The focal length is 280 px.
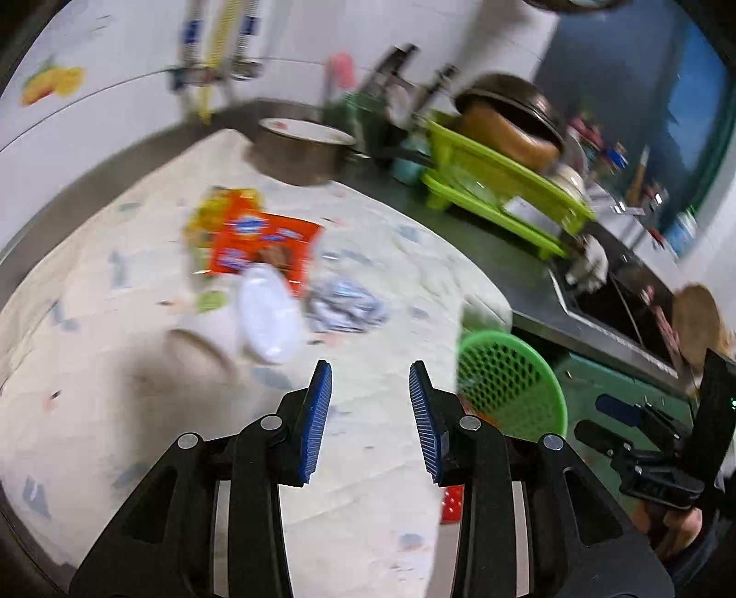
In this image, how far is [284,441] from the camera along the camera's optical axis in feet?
0.239

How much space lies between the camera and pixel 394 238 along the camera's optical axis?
44.3 centimetres

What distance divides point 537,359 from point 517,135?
0.424m

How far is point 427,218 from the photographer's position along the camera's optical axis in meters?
0.547

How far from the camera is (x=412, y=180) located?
0.624m

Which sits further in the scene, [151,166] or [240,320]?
[151,166]

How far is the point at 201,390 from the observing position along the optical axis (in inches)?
8.48

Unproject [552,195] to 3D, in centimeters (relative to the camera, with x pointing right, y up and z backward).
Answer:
(37.6, 21.1, -47.2)

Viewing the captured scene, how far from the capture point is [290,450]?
0.228ft

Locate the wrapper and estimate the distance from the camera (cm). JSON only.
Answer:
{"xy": [262, 249], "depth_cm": 26.0}

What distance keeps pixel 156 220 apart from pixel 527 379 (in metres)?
0.714

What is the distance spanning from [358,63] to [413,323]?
74.6 cm

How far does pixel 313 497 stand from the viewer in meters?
0.185

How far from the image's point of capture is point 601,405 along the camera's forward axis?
0.196 metres

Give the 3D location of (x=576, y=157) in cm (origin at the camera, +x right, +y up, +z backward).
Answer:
(51.9, 35.4, -51.0)

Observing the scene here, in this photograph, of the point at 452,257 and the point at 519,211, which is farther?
the point at 519,211

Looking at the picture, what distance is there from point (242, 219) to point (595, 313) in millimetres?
743
